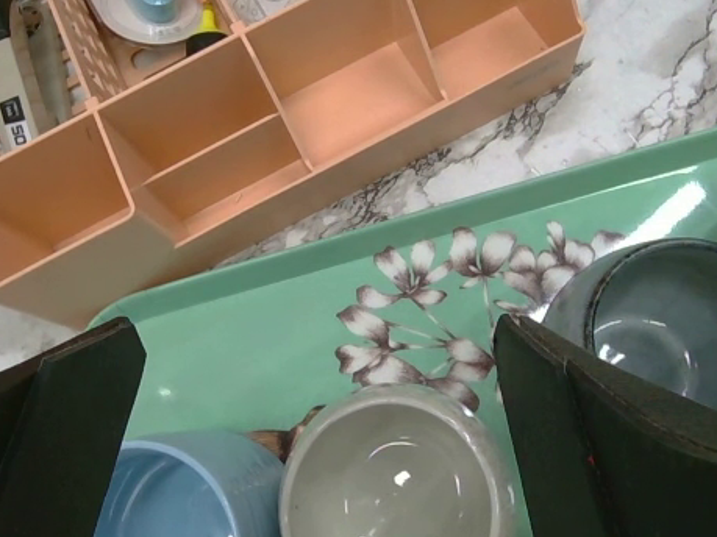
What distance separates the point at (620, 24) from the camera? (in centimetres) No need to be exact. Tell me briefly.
Somewhere near 36 cm.
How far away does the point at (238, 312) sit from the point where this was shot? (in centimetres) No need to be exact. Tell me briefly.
About 34 cm from the camera.
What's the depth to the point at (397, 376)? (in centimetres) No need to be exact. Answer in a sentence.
It's about 32 cm away.
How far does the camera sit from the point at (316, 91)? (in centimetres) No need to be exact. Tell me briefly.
Maybe 35 cm.
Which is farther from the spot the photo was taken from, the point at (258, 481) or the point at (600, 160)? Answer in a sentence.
The point at (600, 160) is farther.
